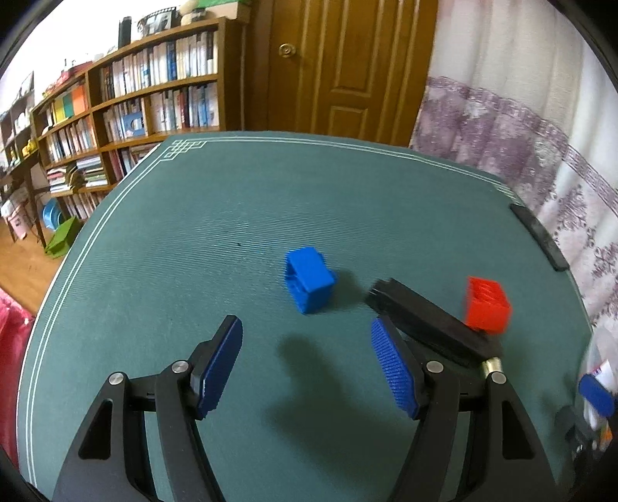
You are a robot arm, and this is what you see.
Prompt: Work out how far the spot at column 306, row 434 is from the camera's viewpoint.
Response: Close to 0.109 meters.

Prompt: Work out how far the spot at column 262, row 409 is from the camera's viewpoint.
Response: Close to 0.118 meters.

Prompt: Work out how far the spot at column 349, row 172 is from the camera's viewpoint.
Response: Close to 0.306 meters.

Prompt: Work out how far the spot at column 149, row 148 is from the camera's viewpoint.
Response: Close to 0.927 meters.

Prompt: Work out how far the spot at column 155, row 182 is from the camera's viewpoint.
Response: Close to 0.266 meters.

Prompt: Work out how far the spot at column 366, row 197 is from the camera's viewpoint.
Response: Close to 0.268 meters.

